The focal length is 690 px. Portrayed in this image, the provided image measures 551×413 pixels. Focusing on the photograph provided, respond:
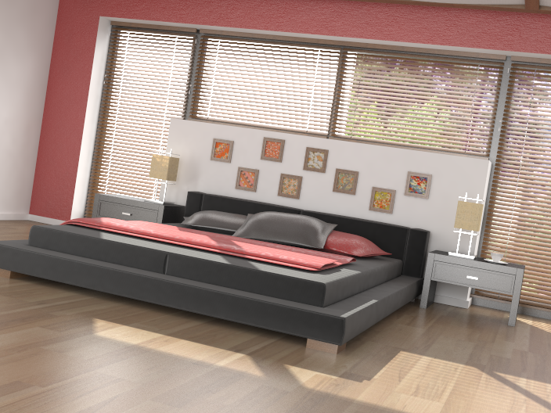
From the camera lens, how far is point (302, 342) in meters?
3.52

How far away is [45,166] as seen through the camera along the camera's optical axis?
23.3 ft

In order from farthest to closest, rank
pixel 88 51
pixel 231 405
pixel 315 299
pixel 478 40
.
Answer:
pixel 88 51, pixel 478 40, pixel 315 299, pixel 231 405

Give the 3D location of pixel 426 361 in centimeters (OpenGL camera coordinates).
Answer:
(77, -79, -347)

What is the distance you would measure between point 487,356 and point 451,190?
2006 mm

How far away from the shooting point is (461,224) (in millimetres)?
5219

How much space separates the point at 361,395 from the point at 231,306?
1003mm

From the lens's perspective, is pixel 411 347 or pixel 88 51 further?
pixel 88 51

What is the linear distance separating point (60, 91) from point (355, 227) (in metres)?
3.39

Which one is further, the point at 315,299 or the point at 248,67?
the point at 248,67

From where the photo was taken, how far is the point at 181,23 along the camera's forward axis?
6573mm

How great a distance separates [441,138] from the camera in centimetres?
591

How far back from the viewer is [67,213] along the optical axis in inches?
275

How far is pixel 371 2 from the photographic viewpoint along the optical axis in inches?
233

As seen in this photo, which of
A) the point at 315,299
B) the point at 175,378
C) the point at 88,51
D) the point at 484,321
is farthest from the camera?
the point at 88,51

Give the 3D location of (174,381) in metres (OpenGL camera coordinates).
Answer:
(-0.37, -0.65, -2.60)

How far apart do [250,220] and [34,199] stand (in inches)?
112

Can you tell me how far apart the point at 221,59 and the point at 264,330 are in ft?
12.1

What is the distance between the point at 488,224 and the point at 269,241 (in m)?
1.92

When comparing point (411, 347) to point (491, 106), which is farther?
point (491, 106)

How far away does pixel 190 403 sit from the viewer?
239cm

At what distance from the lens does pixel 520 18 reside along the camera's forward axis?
5.46 metres

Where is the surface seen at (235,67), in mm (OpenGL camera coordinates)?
(-373, 1320, -6626)
